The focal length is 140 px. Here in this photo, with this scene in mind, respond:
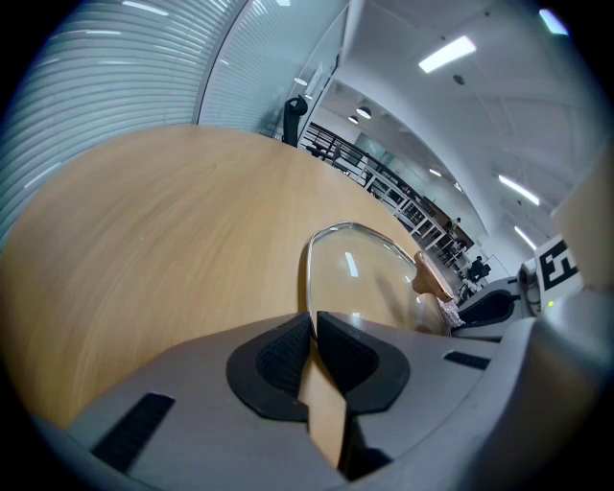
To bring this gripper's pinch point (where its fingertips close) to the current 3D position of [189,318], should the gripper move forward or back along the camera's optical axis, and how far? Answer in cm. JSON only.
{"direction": "back", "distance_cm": 3.5}

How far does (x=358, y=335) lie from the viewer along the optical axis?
7.5cm

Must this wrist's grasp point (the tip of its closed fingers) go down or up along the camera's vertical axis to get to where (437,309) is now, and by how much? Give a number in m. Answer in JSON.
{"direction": "down", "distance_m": 0.077}

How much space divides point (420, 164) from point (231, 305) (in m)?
5.539

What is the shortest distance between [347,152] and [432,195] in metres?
3.281

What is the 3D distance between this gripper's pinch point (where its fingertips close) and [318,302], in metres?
0.022

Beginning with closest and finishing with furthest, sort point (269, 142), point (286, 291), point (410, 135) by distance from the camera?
point (286, 291) < point (269, 142) < point (410, 135)

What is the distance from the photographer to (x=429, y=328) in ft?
0.545

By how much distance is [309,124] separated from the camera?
8.533 ft

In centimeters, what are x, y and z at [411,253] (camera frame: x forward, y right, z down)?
(33.4, 26.8, 2.3)

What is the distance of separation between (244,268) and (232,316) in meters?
0.043

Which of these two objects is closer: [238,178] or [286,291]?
[286,291]

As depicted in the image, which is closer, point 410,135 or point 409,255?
point 409,255

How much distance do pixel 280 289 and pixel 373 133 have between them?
4964mm

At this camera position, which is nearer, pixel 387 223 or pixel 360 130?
pixel 387 223

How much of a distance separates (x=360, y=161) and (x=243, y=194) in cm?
387.7

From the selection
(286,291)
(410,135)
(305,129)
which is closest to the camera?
(286,291)

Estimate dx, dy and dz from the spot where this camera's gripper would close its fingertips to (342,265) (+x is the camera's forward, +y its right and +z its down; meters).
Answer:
(0.074, 0.036, -0.027)

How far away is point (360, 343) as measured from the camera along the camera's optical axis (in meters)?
0.067

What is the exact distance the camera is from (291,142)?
3.877ft

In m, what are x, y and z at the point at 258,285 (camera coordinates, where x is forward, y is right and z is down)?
(0.116, -0.042, 0.034)

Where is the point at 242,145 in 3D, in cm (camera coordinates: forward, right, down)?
(35.6, -19.6, -29.4)

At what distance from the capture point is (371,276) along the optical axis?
0.641 feet

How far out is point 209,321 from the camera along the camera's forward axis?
0.080 meters

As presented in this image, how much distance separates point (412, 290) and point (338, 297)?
0.567 ft

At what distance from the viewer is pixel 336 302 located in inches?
5.50

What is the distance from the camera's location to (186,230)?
4.55 inches
